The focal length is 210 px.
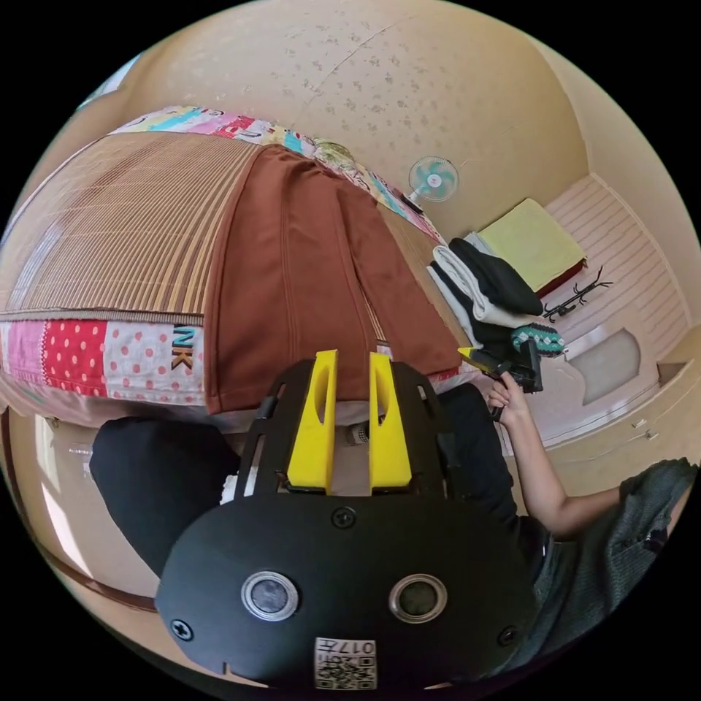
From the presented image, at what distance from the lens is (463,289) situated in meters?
0.635

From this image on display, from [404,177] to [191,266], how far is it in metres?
1.802

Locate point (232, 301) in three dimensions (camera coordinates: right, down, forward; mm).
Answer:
(-140, -65, 210)

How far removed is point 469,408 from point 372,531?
555 mm

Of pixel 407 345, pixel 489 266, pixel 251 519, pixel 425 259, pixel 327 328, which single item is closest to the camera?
pixel 251 519

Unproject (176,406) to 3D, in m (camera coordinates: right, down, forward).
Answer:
(-0.195, 0.053, 0.173)

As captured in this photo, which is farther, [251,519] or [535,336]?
[535,336]

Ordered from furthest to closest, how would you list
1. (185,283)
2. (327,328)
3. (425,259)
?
1. (425,259)
2. (327,328)
3. (185,283)

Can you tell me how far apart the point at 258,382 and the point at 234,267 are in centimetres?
15.4

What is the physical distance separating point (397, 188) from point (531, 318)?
1.478 metres

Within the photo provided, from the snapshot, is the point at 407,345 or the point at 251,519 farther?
the point at 407,345

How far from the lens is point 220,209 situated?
0.262 m

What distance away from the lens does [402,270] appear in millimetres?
542

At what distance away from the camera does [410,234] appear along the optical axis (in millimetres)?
845

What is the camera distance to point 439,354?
46.0 centimetres

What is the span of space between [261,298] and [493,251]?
2.404 meters

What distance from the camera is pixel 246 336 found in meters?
0.209

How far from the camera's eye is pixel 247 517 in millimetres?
43

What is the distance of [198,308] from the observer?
7.29 inches

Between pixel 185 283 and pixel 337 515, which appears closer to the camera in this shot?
pixel 337 515

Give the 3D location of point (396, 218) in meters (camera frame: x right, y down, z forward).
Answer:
(0.207, -0.669, 0.849)

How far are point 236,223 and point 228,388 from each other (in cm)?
26.3

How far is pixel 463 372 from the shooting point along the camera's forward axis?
0.556m
